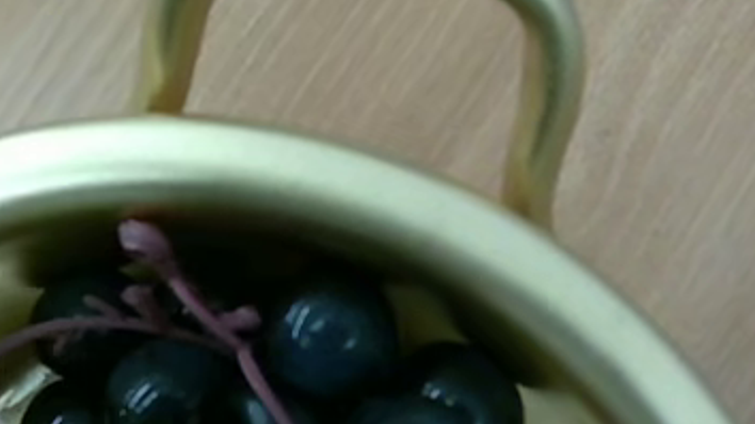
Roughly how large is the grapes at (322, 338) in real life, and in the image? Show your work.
True size ≈ 1.8 cm
Edge pixels: (266, 358), (393, 315)
Apparent size = sqrt((393 - 266)^2 + (358 - 315)^2) = 134 px
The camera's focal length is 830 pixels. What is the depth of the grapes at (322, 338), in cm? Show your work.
Depth = focal length * true size / apparent size = 830 * 1.8 / 134 = 11.1 cm
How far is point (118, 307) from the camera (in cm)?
11.9
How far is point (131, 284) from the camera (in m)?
0.120
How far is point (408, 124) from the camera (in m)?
0.176
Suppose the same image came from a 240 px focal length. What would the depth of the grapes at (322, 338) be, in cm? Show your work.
Depth = focal length * true size / apparent size = 240 * 1.8 / 134 = 3.2 cm
